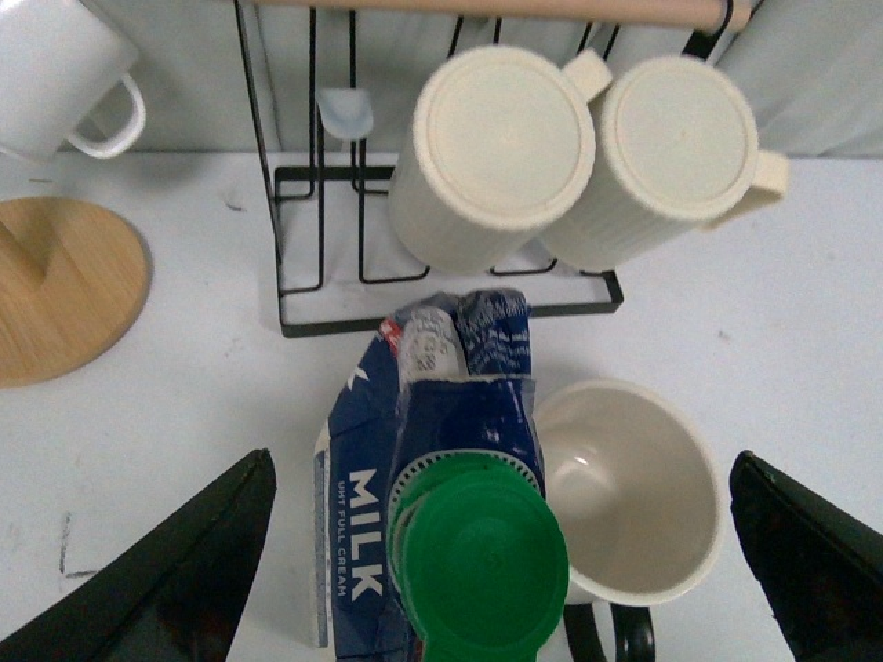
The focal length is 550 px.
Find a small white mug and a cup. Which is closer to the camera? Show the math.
Small white mug: at (62, 76), depth: about 22.3 cm
Cup: at (635, 483), depth: about 29.2 cm
Comparison: 22.3 < 29.2
Answer: small white mug
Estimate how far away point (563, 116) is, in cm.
22.1
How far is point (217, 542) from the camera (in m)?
0.08
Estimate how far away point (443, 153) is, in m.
0.21
